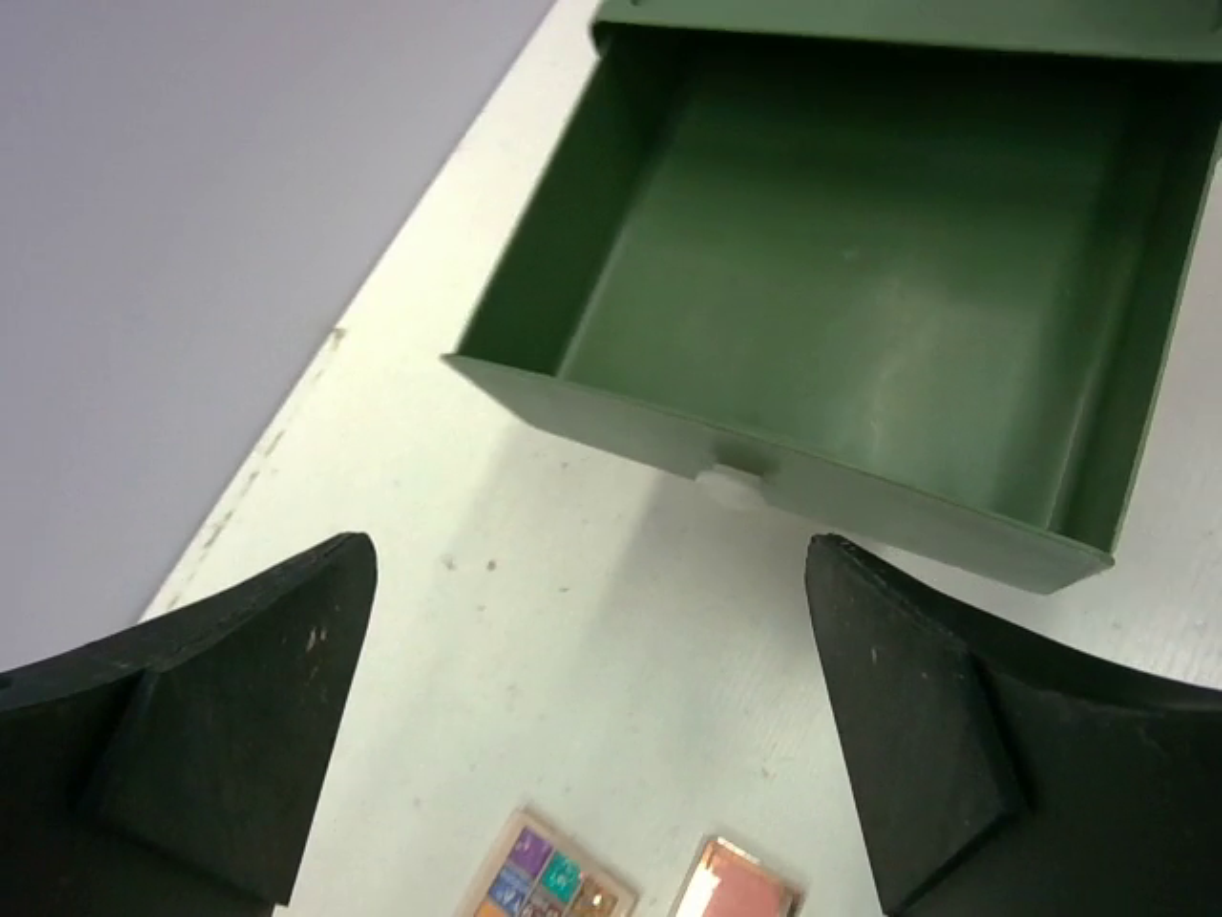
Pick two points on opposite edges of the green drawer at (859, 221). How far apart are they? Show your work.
Actual span ≈ 18.5 cm
Edges: (564, 137), (1175, 312)
Span in pixels = √((1175 − 564)² + (312 − 137)²) = 636 px
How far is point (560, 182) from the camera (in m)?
0.248
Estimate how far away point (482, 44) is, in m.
0.543
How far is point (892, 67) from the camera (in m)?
0.273
